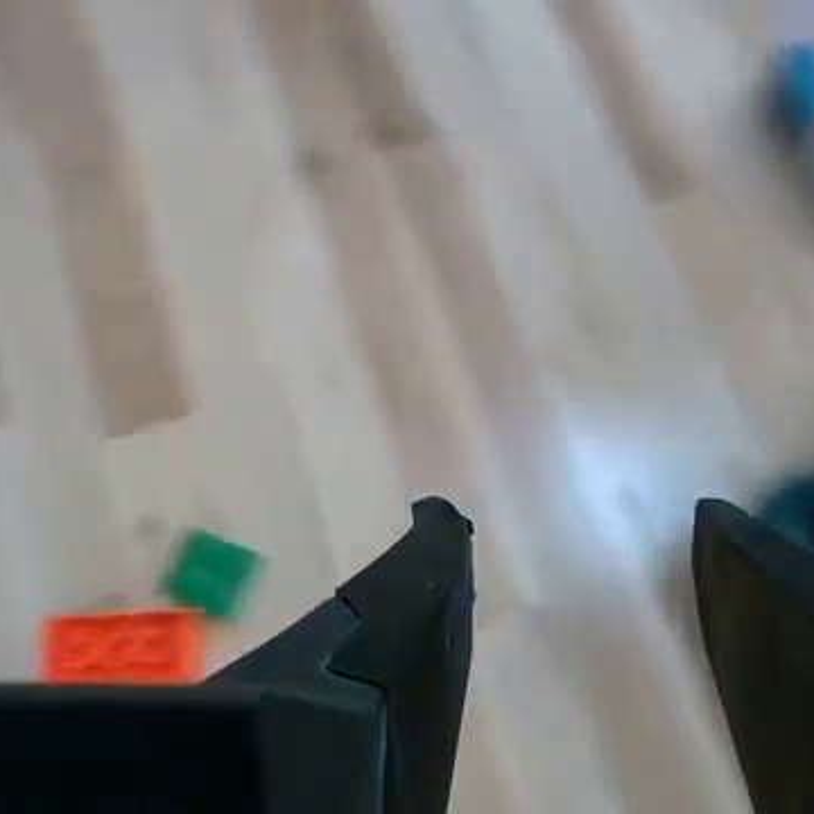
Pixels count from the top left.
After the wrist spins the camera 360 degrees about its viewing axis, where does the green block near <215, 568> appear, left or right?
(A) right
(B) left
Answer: (B) left
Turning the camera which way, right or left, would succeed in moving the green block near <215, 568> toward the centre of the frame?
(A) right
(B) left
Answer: (B) left
